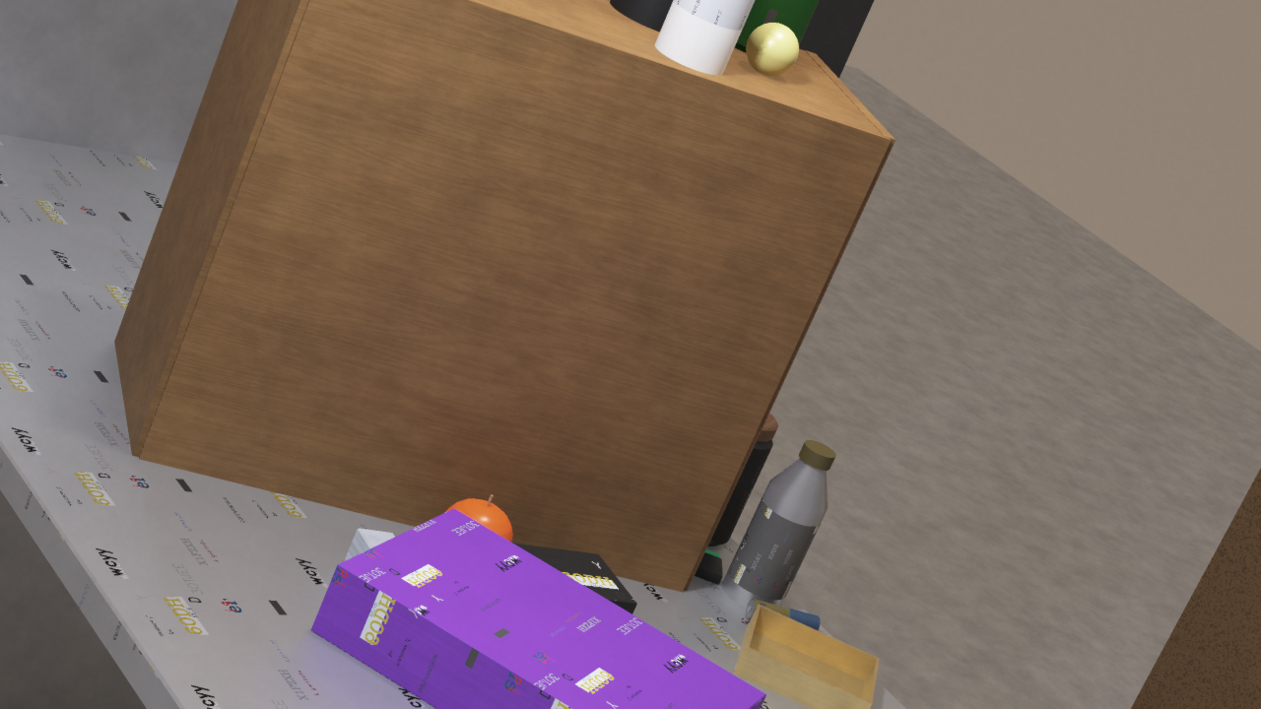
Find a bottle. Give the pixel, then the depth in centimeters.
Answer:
(781, 529), 222.4 centimeters

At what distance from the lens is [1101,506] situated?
5333 millimetres

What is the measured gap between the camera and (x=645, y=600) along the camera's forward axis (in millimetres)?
2182

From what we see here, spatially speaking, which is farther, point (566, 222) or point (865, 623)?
point (865, 623)

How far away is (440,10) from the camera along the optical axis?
1.94 m

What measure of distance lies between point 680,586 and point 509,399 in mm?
250

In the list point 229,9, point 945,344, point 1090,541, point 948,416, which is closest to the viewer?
point 229,9

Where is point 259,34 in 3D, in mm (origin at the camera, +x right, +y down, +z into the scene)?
(-293, -252, 2014)

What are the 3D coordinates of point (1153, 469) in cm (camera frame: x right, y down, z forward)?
(116.9, 25.7, 571.3)

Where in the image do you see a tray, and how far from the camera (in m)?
[805,664], 2.186 m

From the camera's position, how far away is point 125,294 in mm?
2334

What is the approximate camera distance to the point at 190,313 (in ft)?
6.57

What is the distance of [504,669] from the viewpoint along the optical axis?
72.41 inches

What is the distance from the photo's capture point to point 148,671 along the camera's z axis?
177.0 centimetres

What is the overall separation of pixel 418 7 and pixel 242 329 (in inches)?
11.60

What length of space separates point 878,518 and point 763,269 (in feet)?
8.85

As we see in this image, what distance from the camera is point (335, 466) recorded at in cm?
209.0

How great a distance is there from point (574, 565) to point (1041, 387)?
12.990 ft

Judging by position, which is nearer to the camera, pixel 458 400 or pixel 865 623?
pixel 458 400
